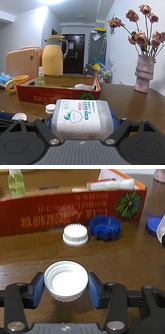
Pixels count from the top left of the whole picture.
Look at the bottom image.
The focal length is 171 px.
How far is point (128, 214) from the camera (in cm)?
31.5
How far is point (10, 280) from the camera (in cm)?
20.6
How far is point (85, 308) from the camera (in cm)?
17.3
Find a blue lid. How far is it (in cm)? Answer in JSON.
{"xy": [153, 224], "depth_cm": 29.2}
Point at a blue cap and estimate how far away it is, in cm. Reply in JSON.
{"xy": [105, 224], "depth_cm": 28.6}
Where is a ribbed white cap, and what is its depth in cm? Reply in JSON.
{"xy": [75, 234], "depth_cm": 26.1}
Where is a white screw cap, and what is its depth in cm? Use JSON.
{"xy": [66, 281], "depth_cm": 14.7}
